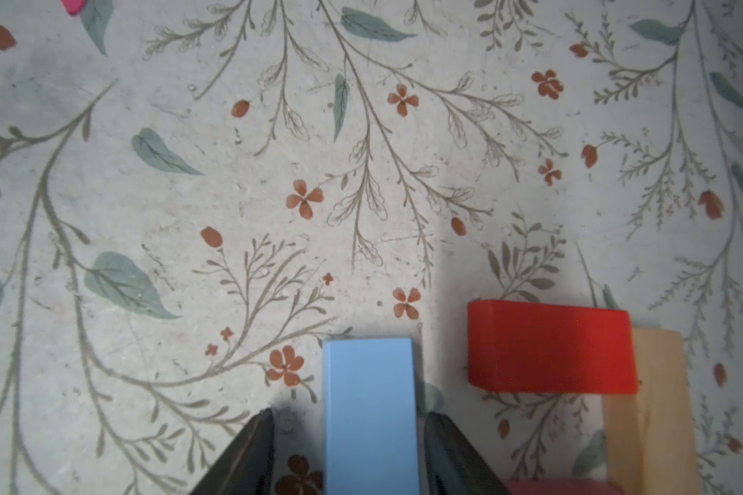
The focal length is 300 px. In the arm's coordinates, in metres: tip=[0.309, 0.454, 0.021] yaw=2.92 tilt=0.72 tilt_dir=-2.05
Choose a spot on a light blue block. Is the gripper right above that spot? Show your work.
Light blue block: at (370, 460)
Going straight down, the gripper lands at: (355, 430)
Error right in the image ≈ 0.003 m
Error up in the image ≈ -0.005 m
Image right, in the arm's axes = (cos(yaw), sin(yaw)) = (cos(2.92), sin(2.92)) = (-0.976, 0.220)
Image up, in the arm's axes = (-sin(yaw), cos(yaw)) = (-0.220, -0.976)
Move = error right · image right + error up · image up = 0.003 · (-0.976, 0.220) + (-0.005) · (-0.220, -0.976) = (-0.002, 0.006) m
New position = tip + move = (0.309, 0.454) + (-0.002, 0.006) = (0.307, 0.460) m
Distance to move = √((-0.002)² + 0.006²) = 0.006 m
Lined up (within 0.02 m)? 0.006 < 0.02, so yes
